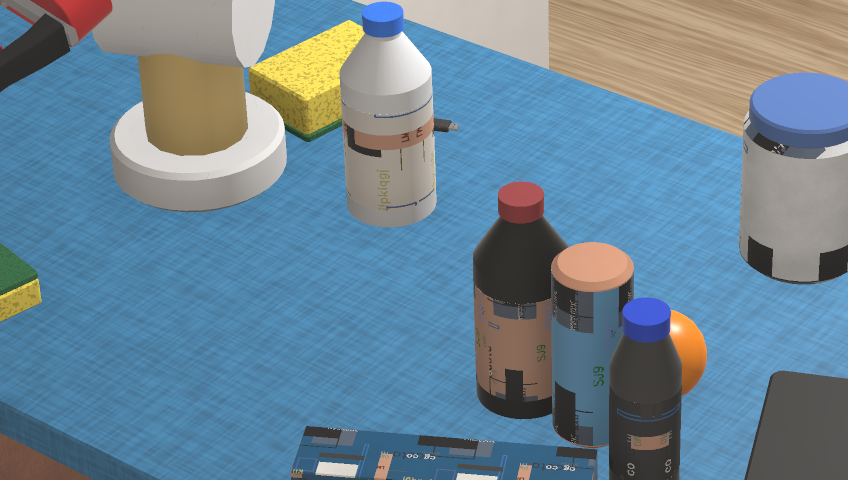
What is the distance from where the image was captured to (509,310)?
174.8 centimetres

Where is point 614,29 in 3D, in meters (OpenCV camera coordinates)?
(0.256, -0.282, 3.592)

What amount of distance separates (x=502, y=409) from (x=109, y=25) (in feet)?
1.390

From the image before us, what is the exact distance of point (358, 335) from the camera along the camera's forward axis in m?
1.883

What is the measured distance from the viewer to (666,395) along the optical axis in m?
1.676

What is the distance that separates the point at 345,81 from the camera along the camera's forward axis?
6.382 ft

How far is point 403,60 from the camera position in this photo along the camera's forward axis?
1934 mm

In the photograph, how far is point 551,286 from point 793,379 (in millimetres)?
198

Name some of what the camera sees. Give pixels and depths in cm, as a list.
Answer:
- bottle [388,123]: 194.4 cm

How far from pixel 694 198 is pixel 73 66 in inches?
21.32

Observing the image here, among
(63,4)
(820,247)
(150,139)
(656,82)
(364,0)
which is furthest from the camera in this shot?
(656,82)

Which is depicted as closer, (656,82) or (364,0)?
(364,0)

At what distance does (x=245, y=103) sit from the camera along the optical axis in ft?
6.686

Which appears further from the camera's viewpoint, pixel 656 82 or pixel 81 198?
pixel 656 82

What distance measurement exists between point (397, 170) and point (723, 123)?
1.475 metres

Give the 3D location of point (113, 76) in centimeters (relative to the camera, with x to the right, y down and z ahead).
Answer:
(-25.4, -13.4, 219.2)

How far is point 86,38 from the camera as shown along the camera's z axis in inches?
88.43

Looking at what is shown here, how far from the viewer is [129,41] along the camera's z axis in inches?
77.41
